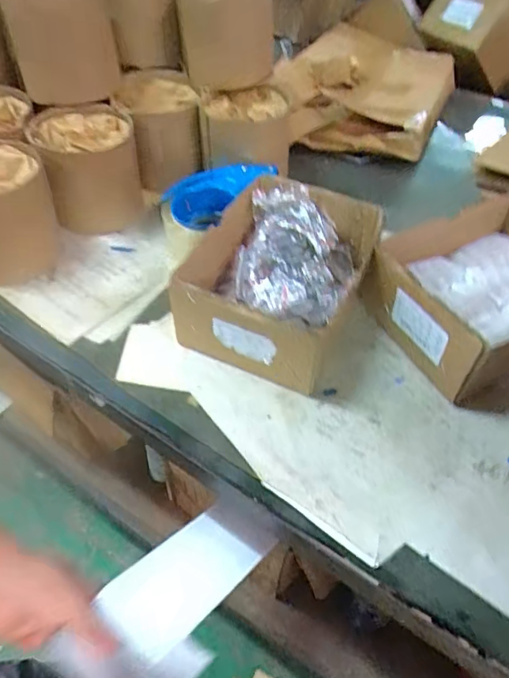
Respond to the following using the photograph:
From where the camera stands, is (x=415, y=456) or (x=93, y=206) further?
(x=93, y=206)

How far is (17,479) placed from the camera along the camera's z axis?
1.226 metres

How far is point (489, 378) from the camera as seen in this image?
1.601 ft

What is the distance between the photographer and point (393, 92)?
0.820 metres

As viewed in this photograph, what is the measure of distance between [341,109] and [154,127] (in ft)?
0.989

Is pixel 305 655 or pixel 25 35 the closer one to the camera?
pixel 25 35

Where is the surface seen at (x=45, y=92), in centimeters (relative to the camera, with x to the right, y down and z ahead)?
(-30.5, -36.0, 73.9)

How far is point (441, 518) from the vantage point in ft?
1.340

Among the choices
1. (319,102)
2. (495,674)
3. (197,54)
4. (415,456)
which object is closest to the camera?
(495,674)

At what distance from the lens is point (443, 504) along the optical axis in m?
0.418

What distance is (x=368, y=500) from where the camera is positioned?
418 mm

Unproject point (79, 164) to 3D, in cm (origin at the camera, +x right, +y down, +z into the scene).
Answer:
(-19.6, -19.5, 56.6)

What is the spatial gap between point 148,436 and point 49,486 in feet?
2.896

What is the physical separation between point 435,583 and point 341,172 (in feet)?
1.914

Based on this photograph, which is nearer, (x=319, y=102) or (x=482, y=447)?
(x=482, y=447)

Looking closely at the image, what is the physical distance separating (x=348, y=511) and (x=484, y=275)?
0.956ft

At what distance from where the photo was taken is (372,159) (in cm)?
75.4

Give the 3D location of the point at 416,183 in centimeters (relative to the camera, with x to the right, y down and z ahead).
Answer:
(24.6, -23.5, 76.6)

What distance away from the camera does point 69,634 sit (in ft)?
1.412

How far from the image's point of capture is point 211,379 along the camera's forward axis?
0.494m

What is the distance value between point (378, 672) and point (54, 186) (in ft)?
2.523

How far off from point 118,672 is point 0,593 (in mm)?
121

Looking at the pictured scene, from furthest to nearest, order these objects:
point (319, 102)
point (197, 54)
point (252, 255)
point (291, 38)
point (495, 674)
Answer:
1. point (291, 38)
2. point (319, 102)
3. point (197, 54)
4. point (252, 255)
5. point (495, 674)
